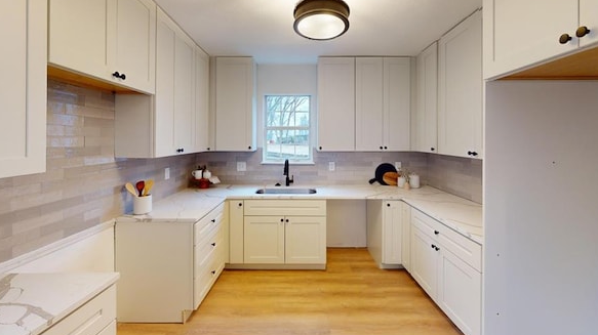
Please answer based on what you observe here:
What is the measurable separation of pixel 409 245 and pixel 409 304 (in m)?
0.64

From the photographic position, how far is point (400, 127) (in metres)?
3.50

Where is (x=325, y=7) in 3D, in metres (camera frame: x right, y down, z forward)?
(0.16, -0.95, 1.76)

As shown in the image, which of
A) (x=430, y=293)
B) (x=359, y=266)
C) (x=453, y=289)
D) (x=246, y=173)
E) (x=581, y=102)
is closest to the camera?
(x=581, y=102)

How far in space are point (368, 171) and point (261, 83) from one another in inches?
71.4

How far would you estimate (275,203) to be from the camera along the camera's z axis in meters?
3.05

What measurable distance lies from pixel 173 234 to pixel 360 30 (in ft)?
7.75

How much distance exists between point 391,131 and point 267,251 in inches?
78.5

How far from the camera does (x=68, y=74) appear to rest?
1.53 metres

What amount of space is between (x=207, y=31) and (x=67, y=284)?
7.78 feet

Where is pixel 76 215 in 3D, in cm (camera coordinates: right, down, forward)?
(-136, 29, 179)

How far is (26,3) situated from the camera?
1.03 meters

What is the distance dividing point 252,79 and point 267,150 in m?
0.94

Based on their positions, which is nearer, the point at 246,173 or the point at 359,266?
the point at 359,266

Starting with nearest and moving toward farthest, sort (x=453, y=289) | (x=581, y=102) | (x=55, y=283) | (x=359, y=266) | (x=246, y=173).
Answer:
(x=55, y=283)
(x=581, y=102)
(x=453, y=289)
(x=359, y=266)
(x=246, y=173)

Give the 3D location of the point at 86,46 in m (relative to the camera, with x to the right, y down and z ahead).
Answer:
(-1.07, -0.61, 1.49)

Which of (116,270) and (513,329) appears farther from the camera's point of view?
(116,270)

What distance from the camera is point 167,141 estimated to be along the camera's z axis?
244 centimetres

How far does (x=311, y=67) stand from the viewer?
383 centimetres

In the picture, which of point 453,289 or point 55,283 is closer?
point 55,283

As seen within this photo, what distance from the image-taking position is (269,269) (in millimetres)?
3132

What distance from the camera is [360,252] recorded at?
366cm

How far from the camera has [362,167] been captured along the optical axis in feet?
12.6
